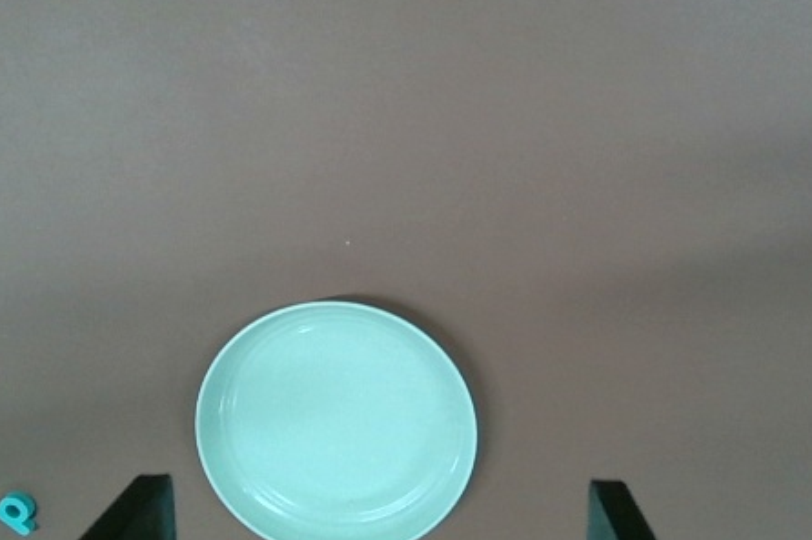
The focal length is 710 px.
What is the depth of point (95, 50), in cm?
46.6
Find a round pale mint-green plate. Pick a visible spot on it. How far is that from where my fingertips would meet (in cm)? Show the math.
Where the fingertips would meet: pixel (387, 495), depth ≈ 16.4 cm
Round pale mint-green plate: pixel (339, 428), depth ≈ 51.2 cm
Forward = object depth − fingertip depth = 51.2 − 16.4 = 34.8 cm
Right of the fingertips ≈ -5.8 cm
Down from the fingertips ≈ 7.8 cm
Total distance = √(forward² + right² + down²) = √(34.8² + (-5.8)² + 7.8²) = 36.1 cm
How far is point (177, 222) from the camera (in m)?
0.49
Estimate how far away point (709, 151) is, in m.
0.46
